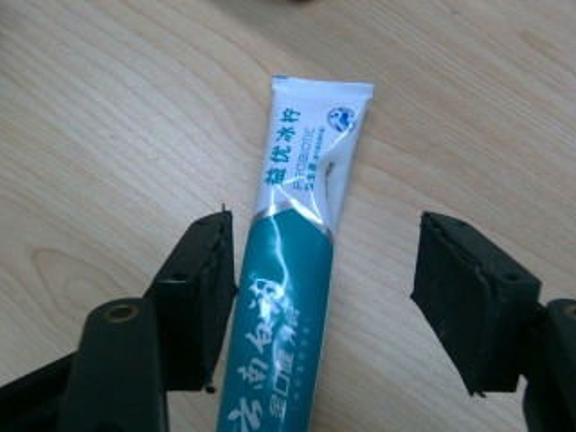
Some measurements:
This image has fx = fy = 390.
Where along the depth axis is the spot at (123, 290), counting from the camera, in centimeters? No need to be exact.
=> 16 cm
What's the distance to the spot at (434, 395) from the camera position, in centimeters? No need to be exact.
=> 15 cm
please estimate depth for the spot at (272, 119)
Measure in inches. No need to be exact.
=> 7 in
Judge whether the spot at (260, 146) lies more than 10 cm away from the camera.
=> yes
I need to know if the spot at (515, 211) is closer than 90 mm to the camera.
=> no
